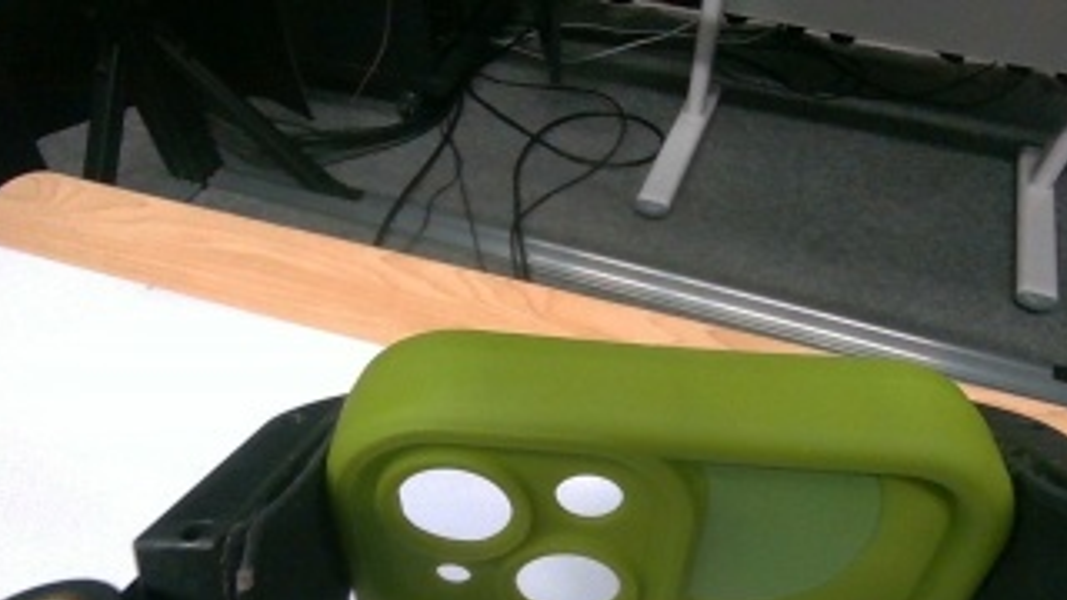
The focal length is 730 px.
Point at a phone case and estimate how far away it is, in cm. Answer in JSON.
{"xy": [675, 538], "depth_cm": 7.6}
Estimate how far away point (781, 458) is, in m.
0.070
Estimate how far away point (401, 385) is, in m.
0.074
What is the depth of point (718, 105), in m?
1.733
